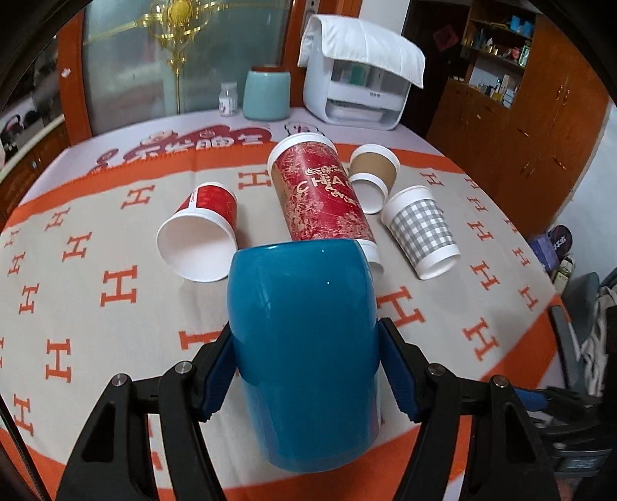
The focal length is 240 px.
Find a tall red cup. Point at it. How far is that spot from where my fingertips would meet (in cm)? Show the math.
Where the fingertips would meet: pixel (306, 323), depth ≈ 13.1 cm
Tall red cup: pixel (324, 197), depth ≈ 18.2 cm
Forward = object depth − fingertip depth = 18.2 − 13.1 = 5.1 cm
Right of the fingertips ≈ 1.4 cm
Down from the fingertips ≈ -8.5 cm
Total distance = √(forward² + right² + down²) = √(5.1² + 1.4² + (-8.5)²) = 10.0 cm
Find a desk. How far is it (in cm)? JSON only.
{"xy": [116, 308], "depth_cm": 15.7}
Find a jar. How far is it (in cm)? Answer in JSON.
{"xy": [266, 94], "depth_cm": 40.5}
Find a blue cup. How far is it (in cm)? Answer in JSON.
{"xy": [305, 347], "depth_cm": 7.3}
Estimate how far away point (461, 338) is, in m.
0.19
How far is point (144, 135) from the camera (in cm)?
38.1
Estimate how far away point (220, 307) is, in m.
0.18
